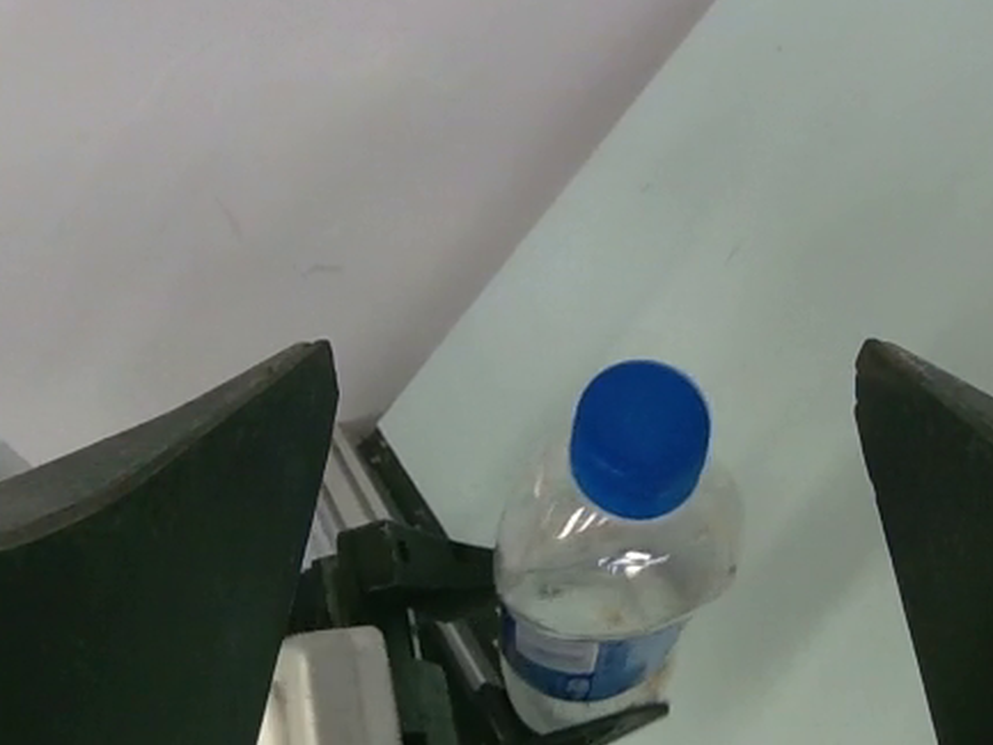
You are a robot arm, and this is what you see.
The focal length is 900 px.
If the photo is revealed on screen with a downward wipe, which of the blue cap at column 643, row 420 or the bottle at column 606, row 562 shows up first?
the blue cap

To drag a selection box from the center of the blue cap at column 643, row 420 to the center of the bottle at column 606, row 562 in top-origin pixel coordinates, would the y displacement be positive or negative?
positive

